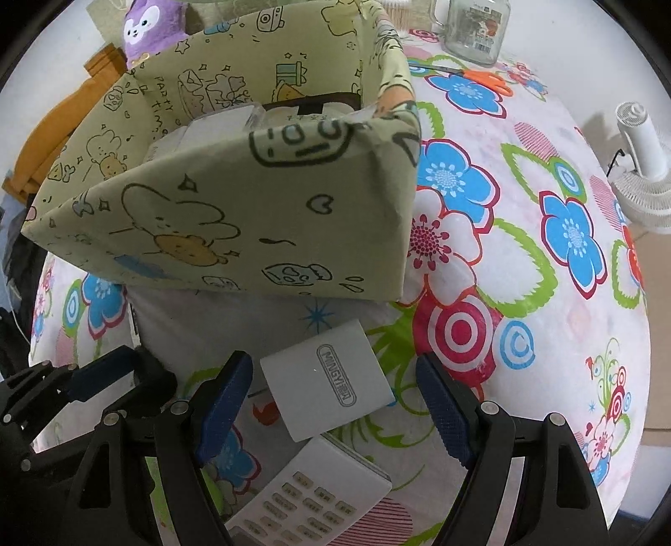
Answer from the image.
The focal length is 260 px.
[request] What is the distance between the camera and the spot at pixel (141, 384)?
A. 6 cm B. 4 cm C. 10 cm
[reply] C. 10 cm
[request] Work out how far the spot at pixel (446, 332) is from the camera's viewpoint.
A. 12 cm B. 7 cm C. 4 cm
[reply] A. 12 cm
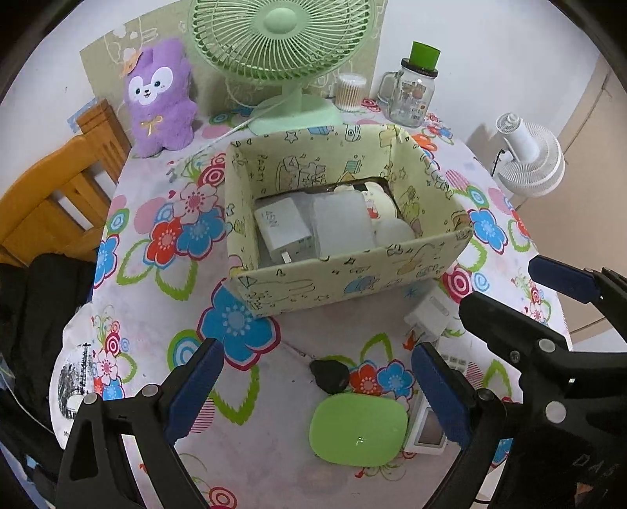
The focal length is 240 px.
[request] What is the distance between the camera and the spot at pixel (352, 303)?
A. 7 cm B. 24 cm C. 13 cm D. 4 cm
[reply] B. 24 cm
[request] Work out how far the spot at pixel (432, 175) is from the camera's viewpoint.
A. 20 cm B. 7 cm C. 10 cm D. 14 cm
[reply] A. 20 cm
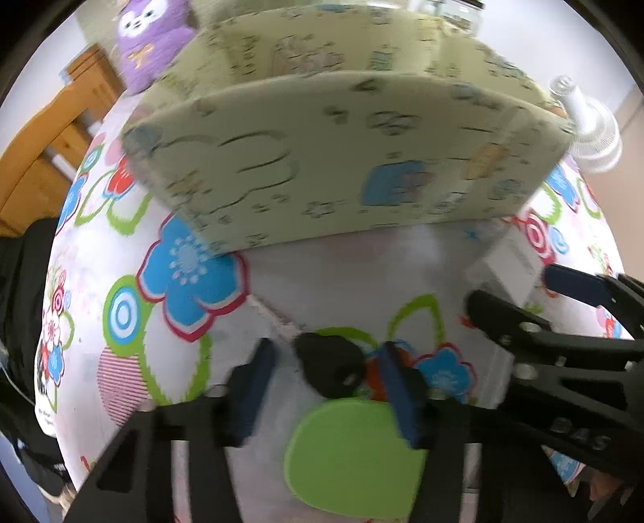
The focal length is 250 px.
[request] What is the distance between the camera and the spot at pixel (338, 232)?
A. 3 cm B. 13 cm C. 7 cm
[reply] B. 13 cm
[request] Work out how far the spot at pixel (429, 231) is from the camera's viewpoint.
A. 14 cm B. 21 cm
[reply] A. 14 cm
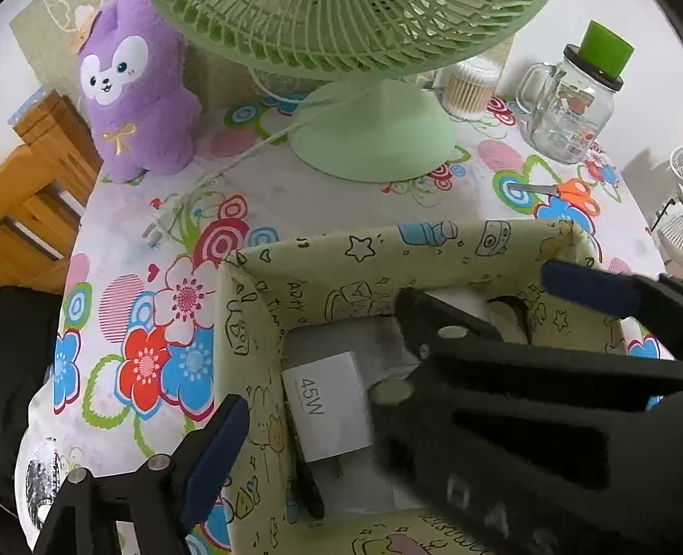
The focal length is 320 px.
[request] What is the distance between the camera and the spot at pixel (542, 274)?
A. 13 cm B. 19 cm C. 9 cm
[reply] A. 13 cm
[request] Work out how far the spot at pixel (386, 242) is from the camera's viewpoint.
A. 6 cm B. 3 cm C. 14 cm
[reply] C. 14 cm
